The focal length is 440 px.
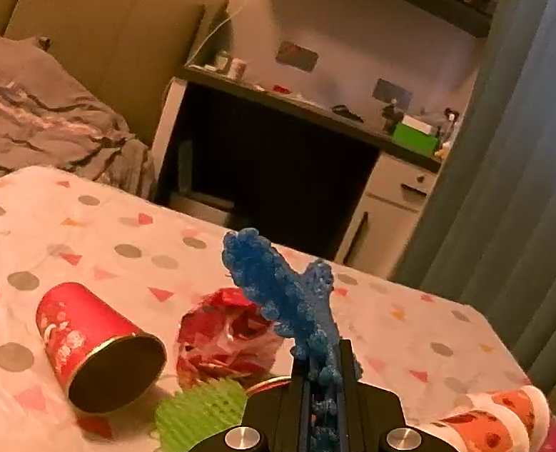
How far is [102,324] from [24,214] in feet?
0.952

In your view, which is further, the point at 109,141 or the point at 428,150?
the point at 428,150

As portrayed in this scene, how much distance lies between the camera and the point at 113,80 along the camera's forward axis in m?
1.498

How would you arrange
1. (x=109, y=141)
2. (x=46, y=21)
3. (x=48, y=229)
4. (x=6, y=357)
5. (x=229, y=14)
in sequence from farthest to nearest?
(x=229, y=14) > (x=46, y=21) > (x=109, y=141) > (x=48, y=229) > (x=6, y=357)

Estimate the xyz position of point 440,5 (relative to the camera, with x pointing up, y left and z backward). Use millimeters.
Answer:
(921, -641, -1537)

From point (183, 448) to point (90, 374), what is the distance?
0.084 metres

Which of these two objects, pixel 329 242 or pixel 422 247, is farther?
pixel 329 242

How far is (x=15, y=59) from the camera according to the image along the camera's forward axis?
129.8 centimetres

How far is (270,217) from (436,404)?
4.211ft

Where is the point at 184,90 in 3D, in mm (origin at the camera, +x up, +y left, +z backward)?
(426, 299, -1306)

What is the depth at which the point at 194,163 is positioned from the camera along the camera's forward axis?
169.2 centimetres

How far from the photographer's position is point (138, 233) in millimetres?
524

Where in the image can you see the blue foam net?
(288, 299)

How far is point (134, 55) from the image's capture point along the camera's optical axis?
150.0 cm

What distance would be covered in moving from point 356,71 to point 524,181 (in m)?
1.123

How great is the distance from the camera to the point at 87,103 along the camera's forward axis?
4.565 feet

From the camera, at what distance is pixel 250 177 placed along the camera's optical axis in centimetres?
164.9

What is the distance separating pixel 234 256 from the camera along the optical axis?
0.349 feet
